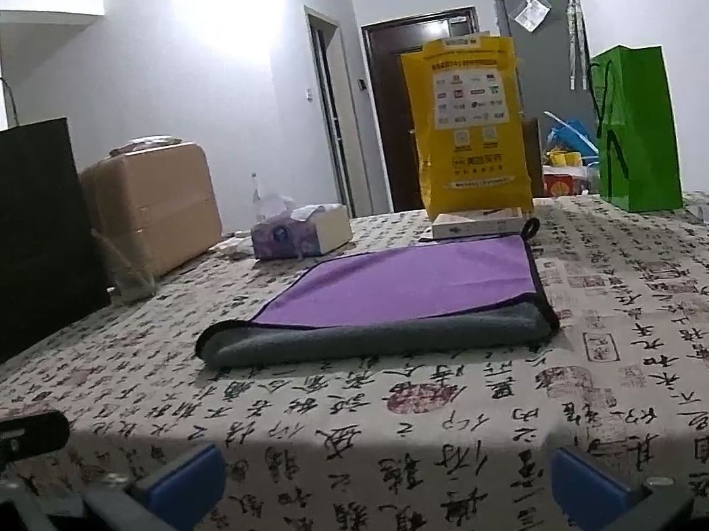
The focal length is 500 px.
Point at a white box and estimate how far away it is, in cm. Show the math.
Location: (480, 222)
Edges: (431, 227), (526, 219)
Size in the image = √((526 − 431)² + (227 − 219)²) = 95 px
Physical size ≈ 13.6 cm
Depth = focal length × physical size ÷ size in the image = 500 × 13.6 ÷ 95 = 71.6 cm
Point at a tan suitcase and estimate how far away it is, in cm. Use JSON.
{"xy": [150, 201], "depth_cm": 78.6}
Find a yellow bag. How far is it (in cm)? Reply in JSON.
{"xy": [461, 82], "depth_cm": 71.2}
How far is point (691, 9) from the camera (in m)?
1.018
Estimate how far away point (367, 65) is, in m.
4.647
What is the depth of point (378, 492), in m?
0.276
